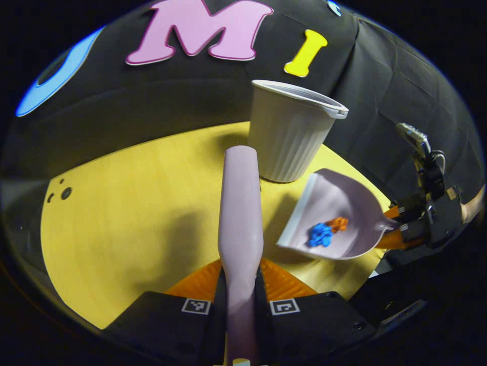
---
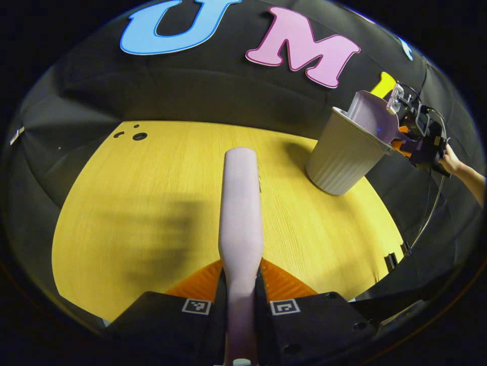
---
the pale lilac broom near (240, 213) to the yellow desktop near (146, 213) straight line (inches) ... 9.1
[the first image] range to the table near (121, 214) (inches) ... 10.0
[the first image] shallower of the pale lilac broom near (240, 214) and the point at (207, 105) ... pale lilac broom near (240, 214)
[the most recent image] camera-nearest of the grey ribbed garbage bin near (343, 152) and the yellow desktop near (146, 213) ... yellow desktop
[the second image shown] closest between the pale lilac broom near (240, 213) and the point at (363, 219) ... pale lilac broom near (240, 213)
